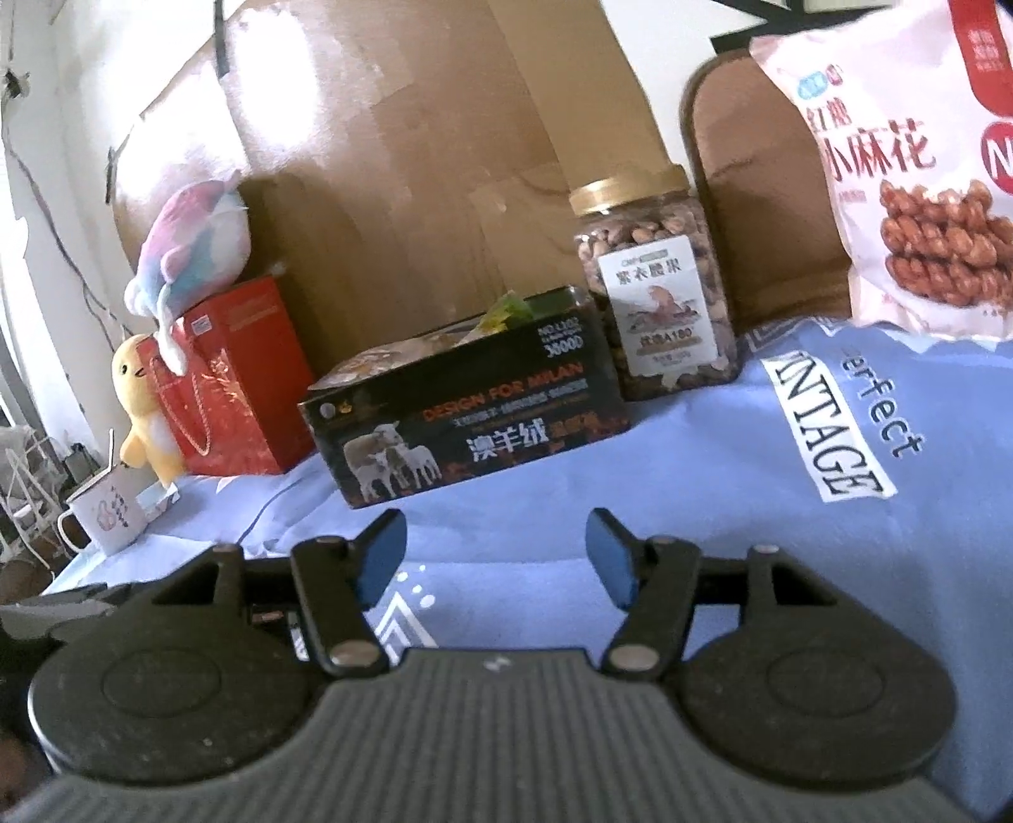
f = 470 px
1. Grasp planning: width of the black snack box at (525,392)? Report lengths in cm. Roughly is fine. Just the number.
8
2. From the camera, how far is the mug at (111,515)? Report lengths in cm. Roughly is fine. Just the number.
40
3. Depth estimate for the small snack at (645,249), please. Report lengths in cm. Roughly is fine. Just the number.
27
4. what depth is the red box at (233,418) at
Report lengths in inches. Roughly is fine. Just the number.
17
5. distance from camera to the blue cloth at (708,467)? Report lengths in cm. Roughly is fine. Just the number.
22
